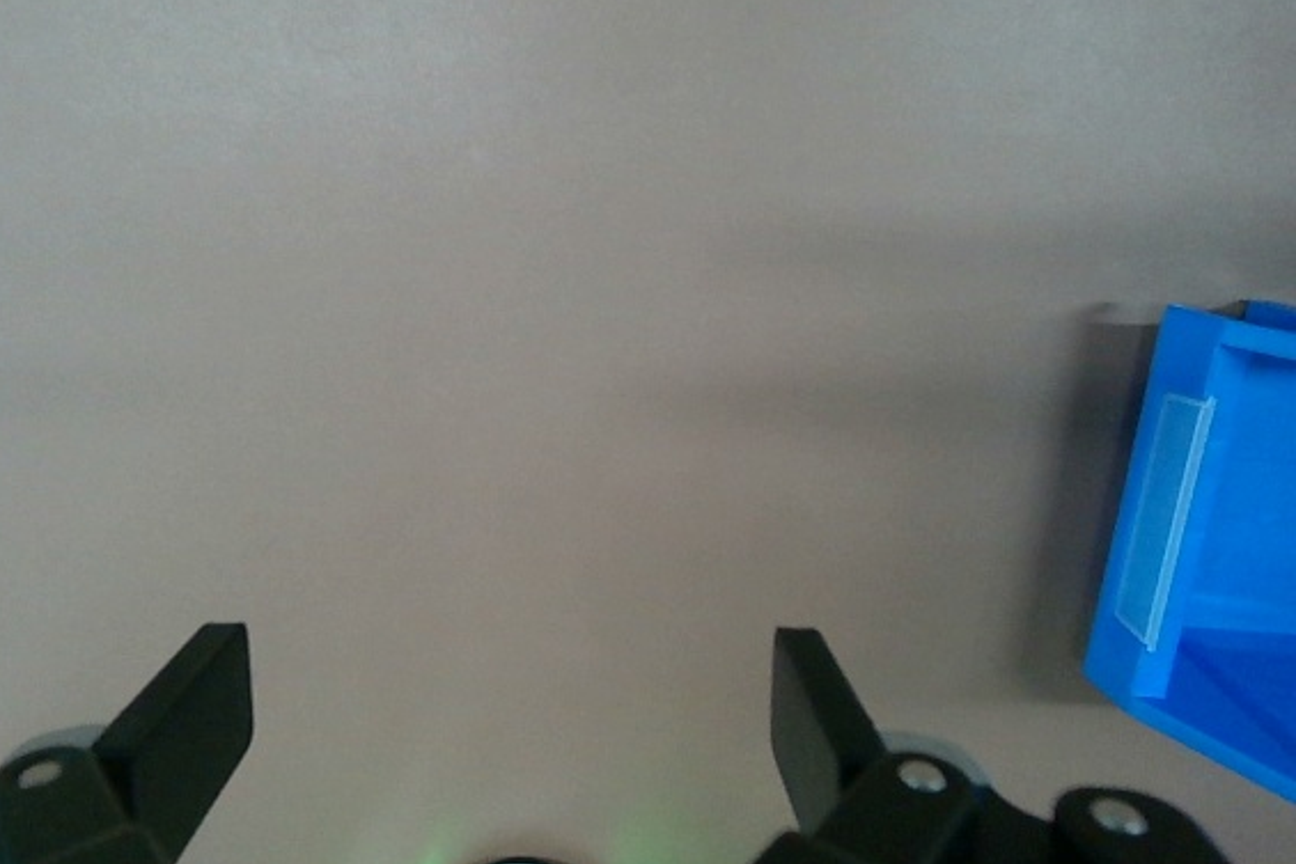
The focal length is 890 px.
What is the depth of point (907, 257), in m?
0.542
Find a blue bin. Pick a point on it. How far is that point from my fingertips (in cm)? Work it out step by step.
Where the fingertips would meet: at (513, 684), depth ≈ 16.4 cm
Blue bin: at (1191, 649), depth ≈ 57.3 cm
Forward = object depth − fingertip depth = 57.3 − 16.4 = 40.9 cm
Right of the fingertips ≈ 41.5 cm
Down from the fingertips ≈ 13.4 cm
Distance = √(forward² + right² + down²) = √(40.9² + 41.5² + 13.4²) = 59.8 cm
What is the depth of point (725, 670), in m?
0.615
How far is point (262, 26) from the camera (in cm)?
53.6
